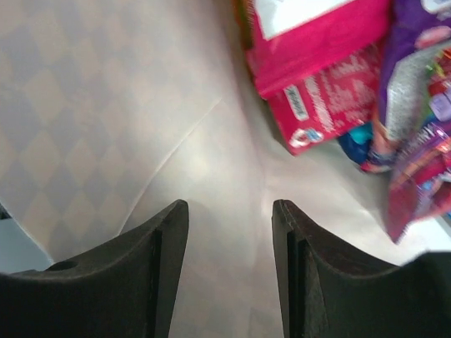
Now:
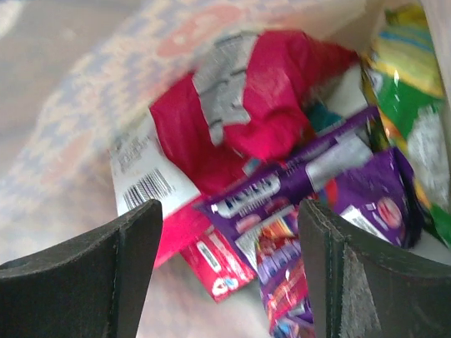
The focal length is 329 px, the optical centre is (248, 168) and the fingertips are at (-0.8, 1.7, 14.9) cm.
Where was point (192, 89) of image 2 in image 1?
out of view
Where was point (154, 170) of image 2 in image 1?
out of view
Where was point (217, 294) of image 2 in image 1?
[296, 146]
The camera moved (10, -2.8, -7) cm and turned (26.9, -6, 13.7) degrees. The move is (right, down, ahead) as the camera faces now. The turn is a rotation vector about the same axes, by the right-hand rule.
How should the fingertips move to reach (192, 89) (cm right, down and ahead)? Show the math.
Same point in image 1: out of view, so can't triangulate
Depth ≈ 23.6 cm
Right of the camera = (x - centre x) · depth / focal length = (192 - 248) · 23.6 / 329 = -4.0 cm
Down from the camera = (y - centre y) · depth / focal length = (89 - 168) · 23.6 / 329 = -5.7 cm
Offset = (right, down, depth) - fingertips = (-4.0, -5.7, 23.6) - (-0.8, 1.7, 14.9) = (-3.2, -7.4, 8.7) cm
Between the fingers? no
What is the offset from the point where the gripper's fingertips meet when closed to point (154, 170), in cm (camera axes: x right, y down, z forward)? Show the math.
Same point in image 1: out of view, so can't triangulate
Depth ≈ 22.5 cm
Right of the camera = (x - centre x) · depth / focal length = (154 - 248) · 22.5 / 329 = -6.4 cm
Down from the camera = (y - centre y) · depth / focal length = (170 - 168) · 22.5 / 329 = 0.1 cm
Offset = (right, down, depth) - fingertips = (-6.4, 0.1, 22.5) - (-0.8, 1.7, 14.9) = (-5.6, -1.6, 7.6) cm
Between the fingers? no
